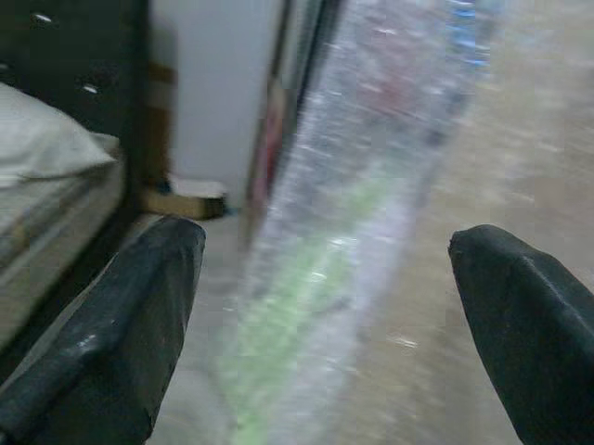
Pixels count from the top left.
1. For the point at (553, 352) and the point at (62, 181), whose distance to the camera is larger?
point at (62, 181)
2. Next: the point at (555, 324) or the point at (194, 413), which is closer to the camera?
point at (555, 324)
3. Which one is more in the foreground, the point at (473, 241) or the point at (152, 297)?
point at (152, 297)
